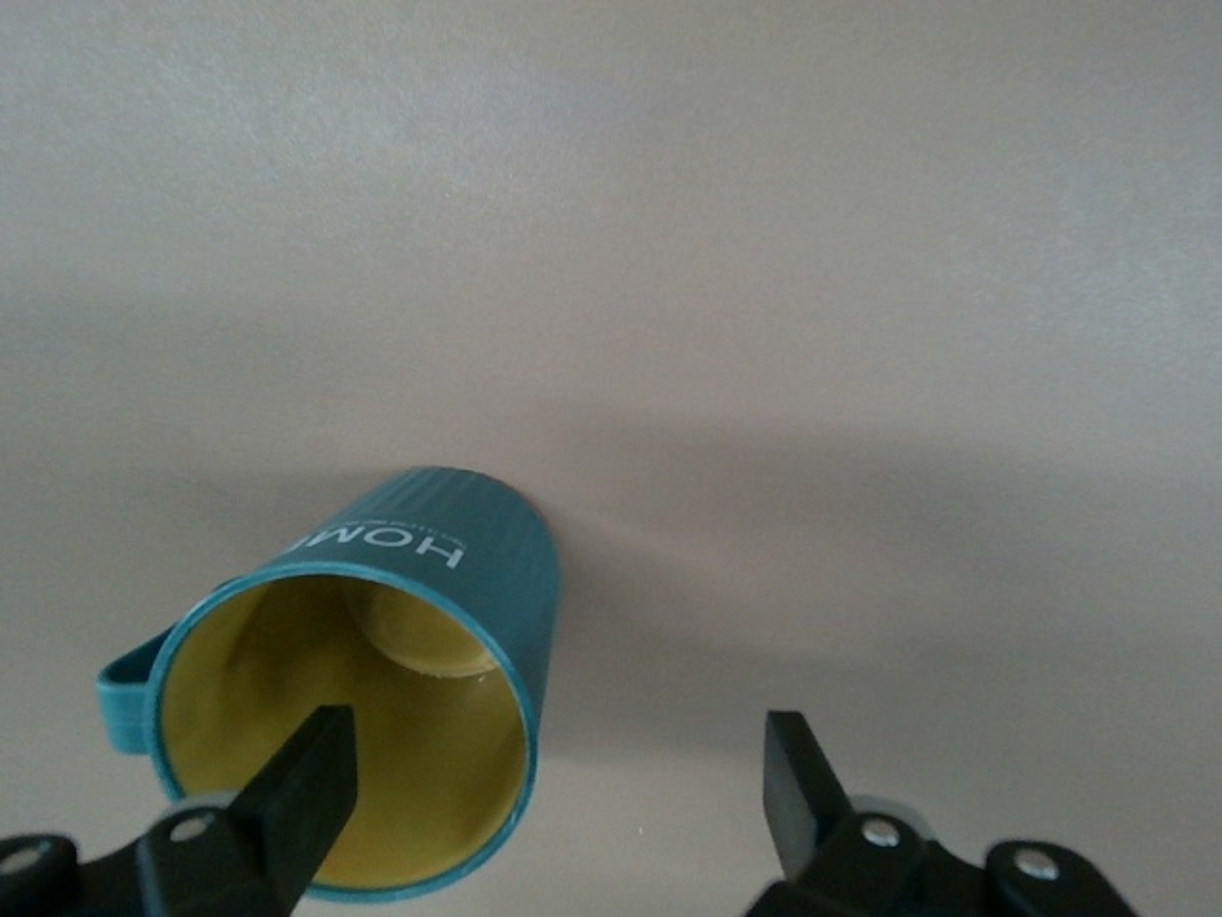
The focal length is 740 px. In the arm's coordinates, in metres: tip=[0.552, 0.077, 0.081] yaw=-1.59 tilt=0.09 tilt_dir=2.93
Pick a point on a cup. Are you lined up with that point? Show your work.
Cup: at (409, 612)
Spot straight below the gripper: (585, 586)
Gap right in the picture ≈ -0.061 m
Gap up in the picture ≈ -0.010 m
Picture right, in the arm's axes = (cos(yaw), sin(yaw)) = (cos(-1.59), sin(-1.59)) = (-0.019, -1.000)
Picture up, in the arm's axes = (-sin(yaw), cos(yaw)) = (1.000, -0.019)
Move = gap right × picture right + gap up × picture up = -0.061 × (-0.019, -1.000) + (-0.010) × (1.000, -0.019) = (-0.009, 0.061) m
Goal = tip + move = (0.552, 0.077) + (-0.009, 0.061) = (0.543, 0.138) m
Distance to move = √((-0.009)² + 0.061²) = 0.062 m
Lined up (within 0.02 m)? 0.062 ≥ 0.02, so no
